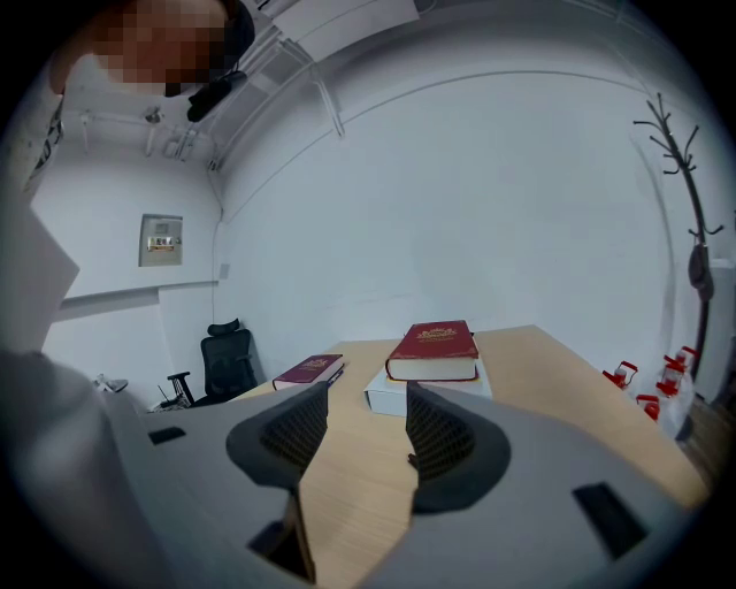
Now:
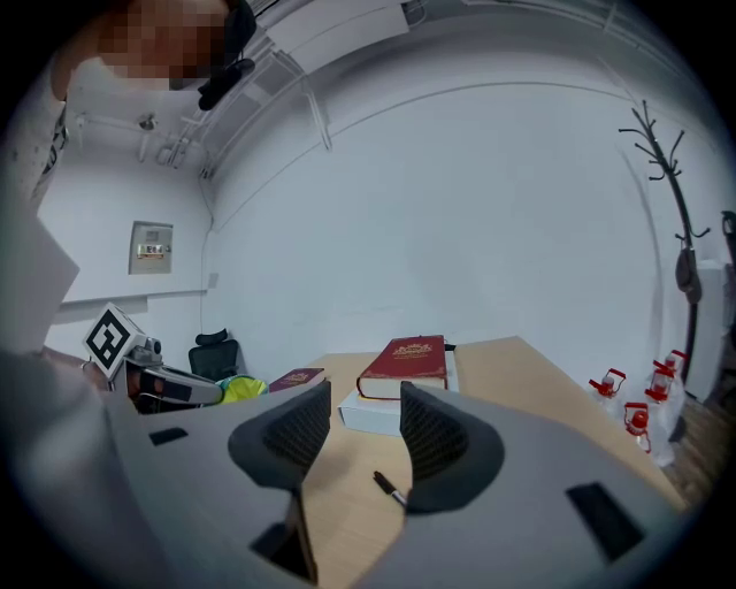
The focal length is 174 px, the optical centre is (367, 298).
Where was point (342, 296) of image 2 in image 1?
[357, 283]
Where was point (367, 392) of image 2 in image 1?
[395, 375]
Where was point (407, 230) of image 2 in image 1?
[425, 216]
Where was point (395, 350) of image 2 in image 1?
[418, 334]
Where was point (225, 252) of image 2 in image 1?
[237, 242]
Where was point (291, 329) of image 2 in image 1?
[305, 317]
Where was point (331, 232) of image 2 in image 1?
[346, 219]
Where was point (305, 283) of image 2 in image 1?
[319, 271]
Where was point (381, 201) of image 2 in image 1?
[397, 187]
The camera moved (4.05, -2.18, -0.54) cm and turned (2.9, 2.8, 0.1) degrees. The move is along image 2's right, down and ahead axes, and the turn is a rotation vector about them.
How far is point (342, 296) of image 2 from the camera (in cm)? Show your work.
Match in image 1: (357, 283)
Lens distortion: small
Without the rotation = (357, 283) rotated by (-2.9, -2.8, -0.1) degrees = (348, 292)
Disparity in x = 348 - 342 = 6 px, too small to triangulate
Depth ~ 92.1 cm
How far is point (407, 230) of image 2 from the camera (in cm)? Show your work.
Match in image 1: (425, 216)
Lens distortion: small
Without the rotation = (425, 216) rotated by (-2.9, -2.8, -0.1) degrees = (414, 228)
Disparity in x = 414 - 407 = 7 px, too small to triangulate
Depth ~ 75.9 cm
